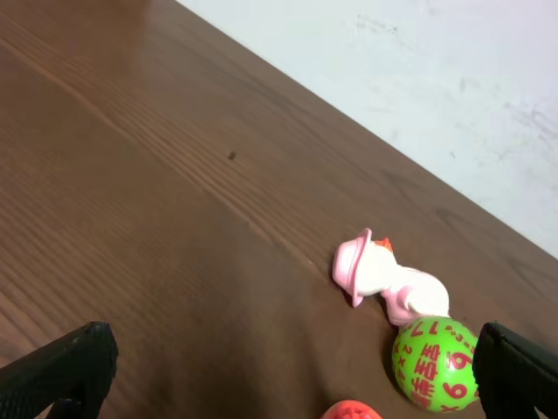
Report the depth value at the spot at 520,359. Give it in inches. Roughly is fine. That's 3 in.
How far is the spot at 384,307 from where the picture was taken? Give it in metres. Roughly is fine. 0.34 m from the camera.
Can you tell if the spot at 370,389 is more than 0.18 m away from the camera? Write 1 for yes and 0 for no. 1
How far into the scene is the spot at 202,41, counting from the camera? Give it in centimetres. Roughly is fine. Approximately 59 cm.
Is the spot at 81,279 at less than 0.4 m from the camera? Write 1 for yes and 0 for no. 1
